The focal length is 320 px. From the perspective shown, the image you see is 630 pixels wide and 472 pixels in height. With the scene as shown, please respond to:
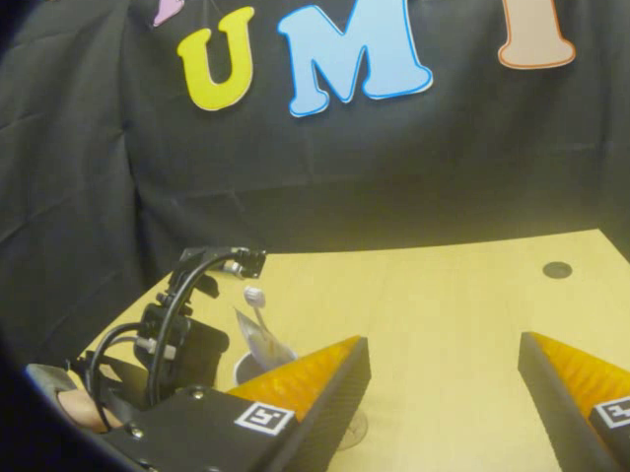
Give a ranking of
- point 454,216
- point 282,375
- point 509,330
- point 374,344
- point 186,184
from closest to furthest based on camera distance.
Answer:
point 282,375
point 509,330
point 374,344
point 454,216
point 186,184

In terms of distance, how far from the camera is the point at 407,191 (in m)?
0.639

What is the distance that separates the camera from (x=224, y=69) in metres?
0.790

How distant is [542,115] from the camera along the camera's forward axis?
0.423 meters

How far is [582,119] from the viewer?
1.261 ft

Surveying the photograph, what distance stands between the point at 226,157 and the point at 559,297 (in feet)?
2.944

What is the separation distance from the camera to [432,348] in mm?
388

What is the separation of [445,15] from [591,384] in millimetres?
646

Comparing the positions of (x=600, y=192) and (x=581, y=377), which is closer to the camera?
(x=581, y=377)

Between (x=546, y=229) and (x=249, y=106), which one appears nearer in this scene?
(x=546, y=229)

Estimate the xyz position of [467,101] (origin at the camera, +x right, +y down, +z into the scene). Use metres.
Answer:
(0.265, -0.284, 0.483)

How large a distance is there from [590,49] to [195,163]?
3.559 ft

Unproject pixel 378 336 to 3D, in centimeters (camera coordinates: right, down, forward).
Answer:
(8.4, 17.3, 45.2)

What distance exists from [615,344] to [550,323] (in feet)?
0.337

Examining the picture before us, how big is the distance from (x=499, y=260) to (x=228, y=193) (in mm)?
763

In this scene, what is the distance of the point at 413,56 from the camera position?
49.3cm

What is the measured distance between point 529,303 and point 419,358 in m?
0.193

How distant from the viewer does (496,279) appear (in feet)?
1.525

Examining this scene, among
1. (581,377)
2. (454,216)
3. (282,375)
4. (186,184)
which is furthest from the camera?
(186,184)

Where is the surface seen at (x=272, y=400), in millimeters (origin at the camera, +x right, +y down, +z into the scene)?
(-22, 67, 103)

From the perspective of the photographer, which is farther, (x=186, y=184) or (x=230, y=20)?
(x=186, y=184)

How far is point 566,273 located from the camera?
0.396m

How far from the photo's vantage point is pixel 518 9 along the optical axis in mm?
333
